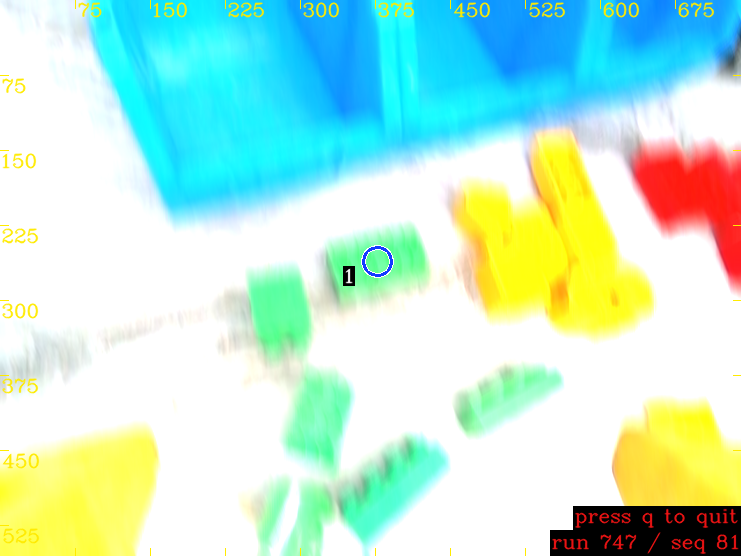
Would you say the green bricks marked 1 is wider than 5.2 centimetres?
no

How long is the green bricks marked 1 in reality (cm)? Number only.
6.6

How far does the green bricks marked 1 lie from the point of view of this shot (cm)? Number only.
29.5

